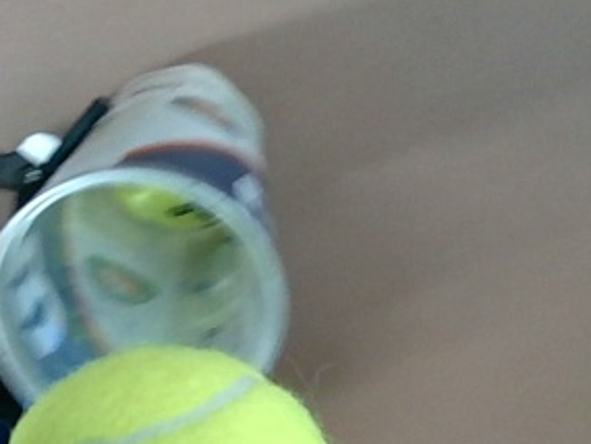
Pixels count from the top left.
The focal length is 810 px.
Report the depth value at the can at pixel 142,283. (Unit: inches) about 11.5 in
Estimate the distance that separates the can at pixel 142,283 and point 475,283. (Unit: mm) about 213 mm
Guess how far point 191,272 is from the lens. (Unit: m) about 0.301 m
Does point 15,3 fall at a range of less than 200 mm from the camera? no
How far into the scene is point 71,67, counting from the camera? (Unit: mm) about 392 mm
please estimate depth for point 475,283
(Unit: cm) about 44.1 cm
